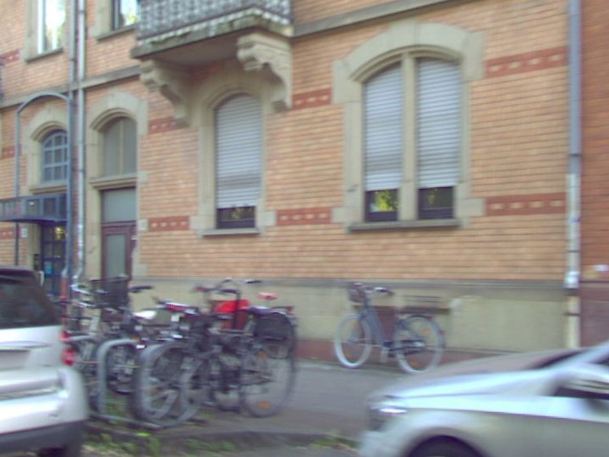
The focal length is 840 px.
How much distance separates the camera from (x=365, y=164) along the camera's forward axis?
11.8 metres

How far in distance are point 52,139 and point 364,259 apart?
815 centimetres

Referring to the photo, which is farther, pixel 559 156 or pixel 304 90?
pixel 304 90

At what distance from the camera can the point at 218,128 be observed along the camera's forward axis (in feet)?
44.9

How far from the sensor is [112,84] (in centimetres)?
1508

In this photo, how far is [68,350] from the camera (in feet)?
19.9

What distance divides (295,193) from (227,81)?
232 cm

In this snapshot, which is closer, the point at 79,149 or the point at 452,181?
the point at 452,181

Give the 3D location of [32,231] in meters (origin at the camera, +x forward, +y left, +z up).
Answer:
(16.84, 5.50, -0.06)

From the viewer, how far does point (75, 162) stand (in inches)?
622

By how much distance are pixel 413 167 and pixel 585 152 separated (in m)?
2.34

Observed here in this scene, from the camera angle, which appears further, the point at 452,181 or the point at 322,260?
the point at 322,260

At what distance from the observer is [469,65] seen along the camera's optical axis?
34.8ft

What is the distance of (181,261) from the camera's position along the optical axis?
1385 centimetres

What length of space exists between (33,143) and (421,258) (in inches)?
372

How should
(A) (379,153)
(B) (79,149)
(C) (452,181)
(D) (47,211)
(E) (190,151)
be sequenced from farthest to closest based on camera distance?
(D) (47,211), (B) (79,149), (E) (190,151), (A) (379,153), (C) (452,181)

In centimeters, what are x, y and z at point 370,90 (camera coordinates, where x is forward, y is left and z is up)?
(1176, -91, 184)

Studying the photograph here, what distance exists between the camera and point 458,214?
10.8 metres

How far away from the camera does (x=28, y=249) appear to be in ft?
55.2

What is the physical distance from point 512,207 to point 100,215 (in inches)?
328

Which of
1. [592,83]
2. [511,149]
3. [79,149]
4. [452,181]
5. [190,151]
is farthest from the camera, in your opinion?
[79,149]

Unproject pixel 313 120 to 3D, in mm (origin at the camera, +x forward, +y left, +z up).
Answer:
(12134, -114, 1498)

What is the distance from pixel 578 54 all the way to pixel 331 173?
145 inches
